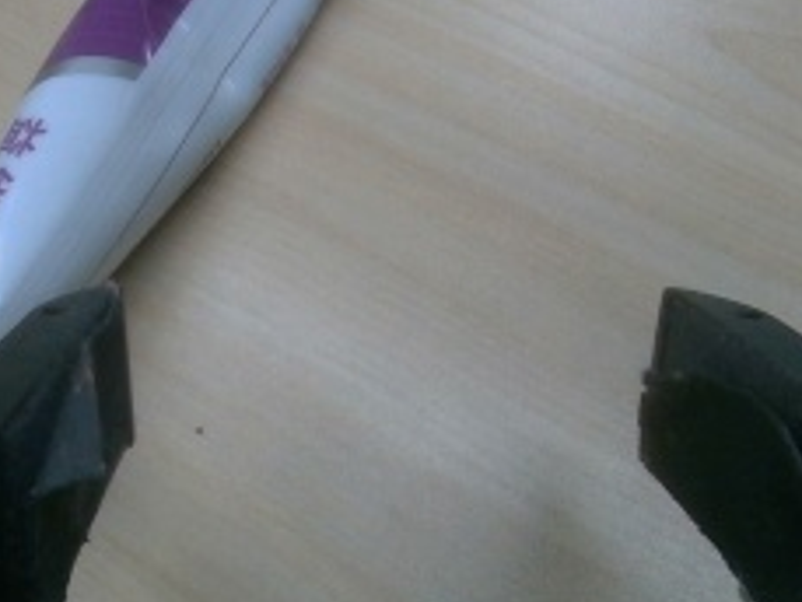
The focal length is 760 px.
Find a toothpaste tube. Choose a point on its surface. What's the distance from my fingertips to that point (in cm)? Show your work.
Where the fingertips would meet: pixel (377, 324), depth ≈ 11.2 cm
Toothpaste tube: pixel (176, 43), depth ≈ 13.9 cm
Forward = object depth − fingertip depth = 13.9 − 11.2 = 2.7 cm
Right of the fingertips ≈ -3.4 cm
Down from the fingertips ≈ -5.0 cm
Straight-line distance = √(forward² + right² + down²) = √(2.7² + (-3.4)² + (-5.0)²) = 6.6 cm
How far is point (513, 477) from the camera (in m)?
0.127
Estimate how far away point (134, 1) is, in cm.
13.7
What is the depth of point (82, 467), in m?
0.079
